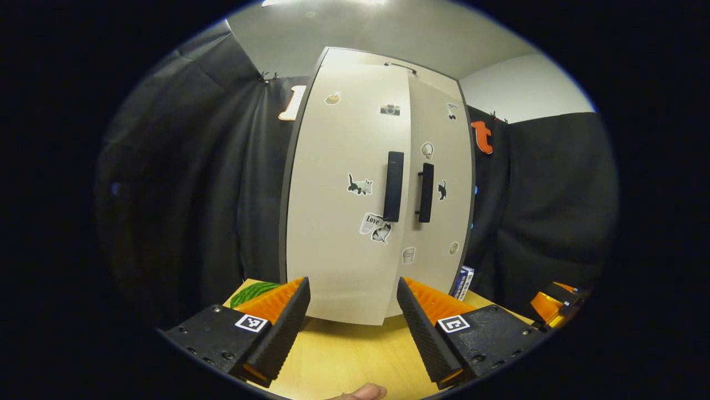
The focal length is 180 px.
Work out how far pixel (425, 136) is from the camera's viewpoint. [centimetres]

39.7

Estimate depth: the white shoe cabinet at (377, 189). [centimetres]

34.9

Quick check: how far is the white shoe cabinet at (377, 189) from pixel (425, 136)? [centimetres]

21.5

Need the farther of pixel (215, 125) and pixel (370, 115) from the camera.

pixel (215, 125)

Please give distance of pixel (394, 91) from pixel (392, 114). [centimetres]

8.5

distance camera pixel (415, 231)
[centimetres]

39.5

Estimate the distance between the camera and pixel (394, 91). [centimetres]

35.0

distance camera pixel (392, 114)
[centimetres]

34.8

